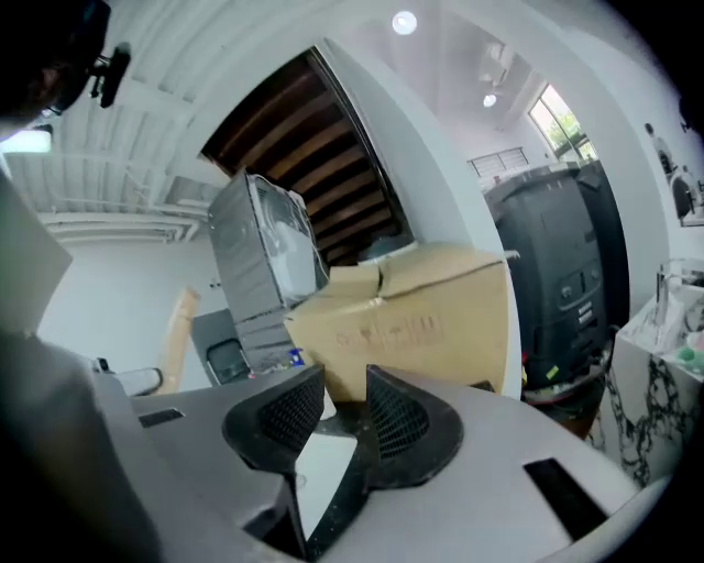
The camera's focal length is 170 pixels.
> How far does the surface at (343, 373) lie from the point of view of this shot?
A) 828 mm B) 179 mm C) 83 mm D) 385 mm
D) 385 mm
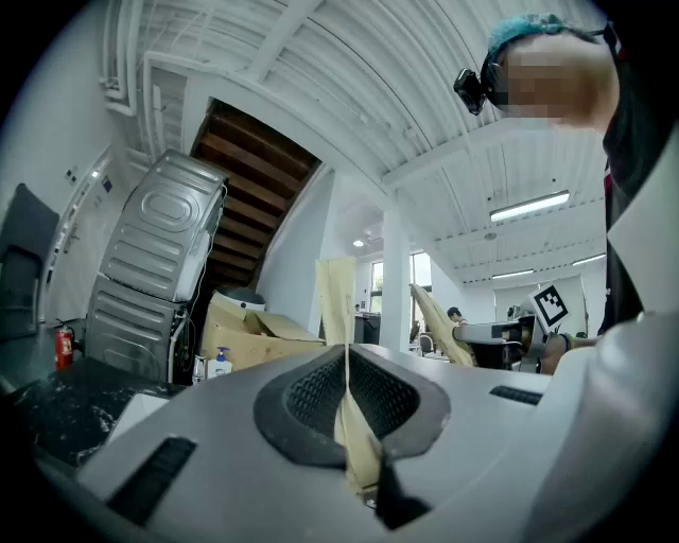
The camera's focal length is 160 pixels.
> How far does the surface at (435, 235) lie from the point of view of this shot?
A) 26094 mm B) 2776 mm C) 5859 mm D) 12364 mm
B) 2776 mm
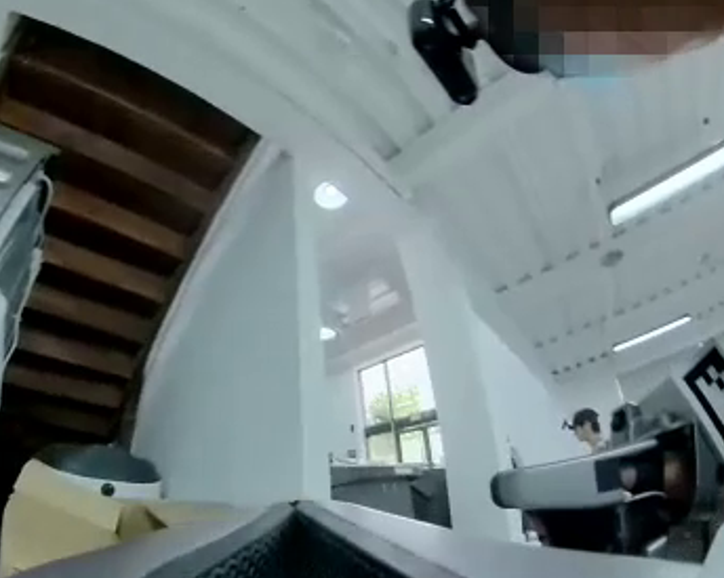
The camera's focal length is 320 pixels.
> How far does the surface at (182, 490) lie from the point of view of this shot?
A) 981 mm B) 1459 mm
A) 981 mm
